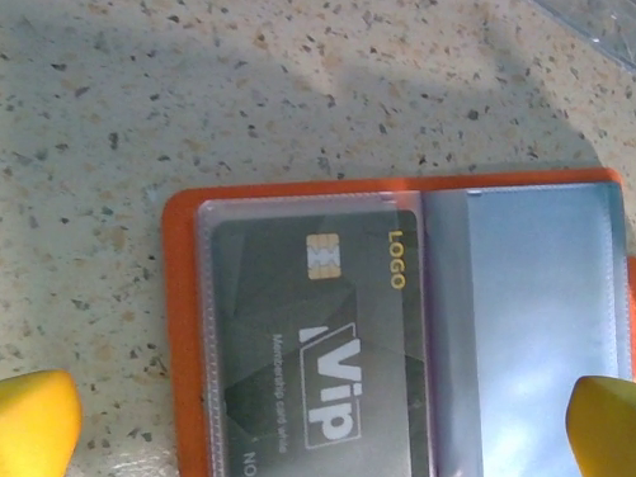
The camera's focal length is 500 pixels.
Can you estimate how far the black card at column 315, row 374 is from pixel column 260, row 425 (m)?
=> The distance is about 0.018 m.
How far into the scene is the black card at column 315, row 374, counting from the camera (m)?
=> I'd say 0.126 m.
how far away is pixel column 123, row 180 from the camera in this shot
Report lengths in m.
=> Its depth is about 0.124 m.
